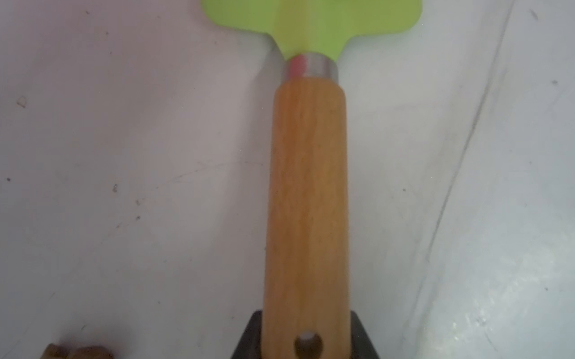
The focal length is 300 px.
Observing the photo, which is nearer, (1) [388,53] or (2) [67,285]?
(1) [388,53]

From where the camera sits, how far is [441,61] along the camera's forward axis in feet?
0.32

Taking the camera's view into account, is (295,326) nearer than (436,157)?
Yes

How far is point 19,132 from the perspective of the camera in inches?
4.88

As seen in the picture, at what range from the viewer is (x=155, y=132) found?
0.11 meters

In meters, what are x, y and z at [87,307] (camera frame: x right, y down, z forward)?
(-0.075, 0.045, 0.121)

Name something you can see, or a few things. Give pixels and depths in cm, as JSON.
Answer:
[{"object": "lime-green hand trowel", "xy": [306, 176], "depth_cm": 8.0}]

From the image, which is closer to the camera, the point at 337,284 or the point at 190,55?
the point at 337,284

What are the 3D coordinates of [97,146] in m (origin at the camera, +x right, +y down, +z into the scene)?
(-0.072, -0.012, 0.118)

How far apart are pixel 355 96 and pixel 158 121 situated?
0.07 m

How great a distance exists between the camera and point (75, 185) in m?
0.12

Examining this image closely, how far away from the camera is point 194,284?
114 mm

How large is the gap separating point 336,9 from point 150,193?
90 mm

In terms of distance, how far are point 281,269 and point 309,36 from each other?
65mm

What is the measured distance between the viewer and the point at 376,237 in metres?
0.10

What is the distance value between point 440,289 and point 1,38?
0.618 feet

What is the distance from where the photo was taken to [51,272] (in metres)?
0.12

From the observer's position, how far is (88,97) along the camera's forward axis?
0.12m
